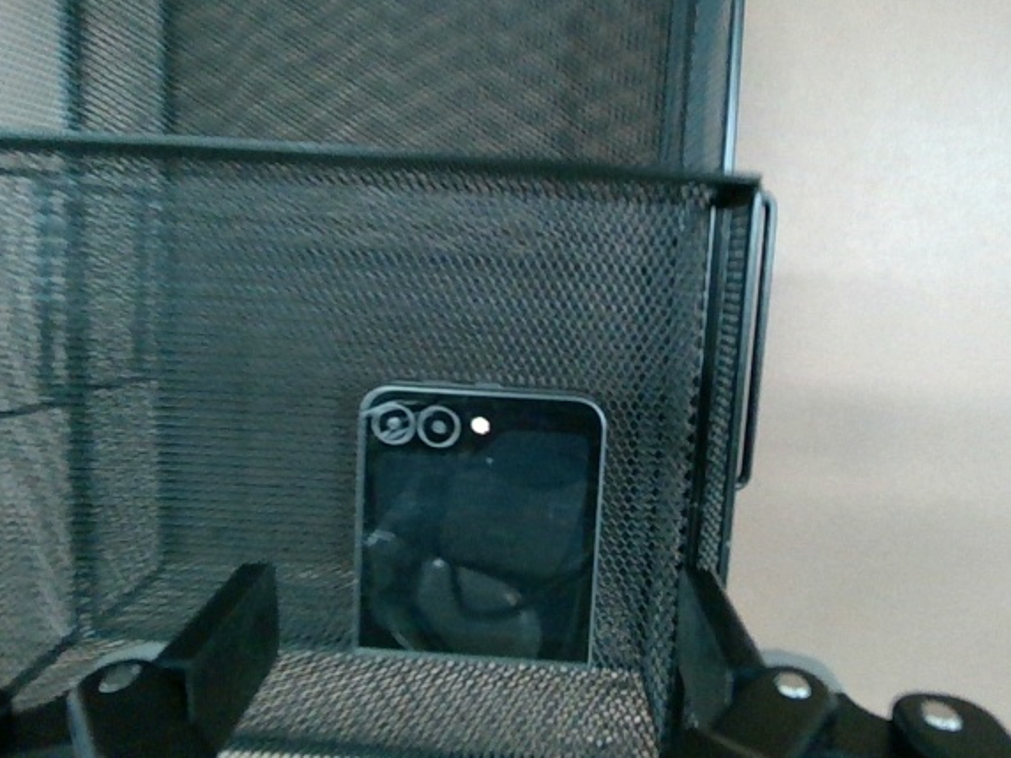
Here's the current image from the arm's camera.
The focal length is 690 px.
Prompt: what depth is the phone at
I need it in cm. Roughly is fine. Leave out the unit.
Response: 20

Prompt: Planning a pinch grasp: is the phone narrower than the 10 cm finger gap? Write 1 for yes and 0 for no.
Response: 1

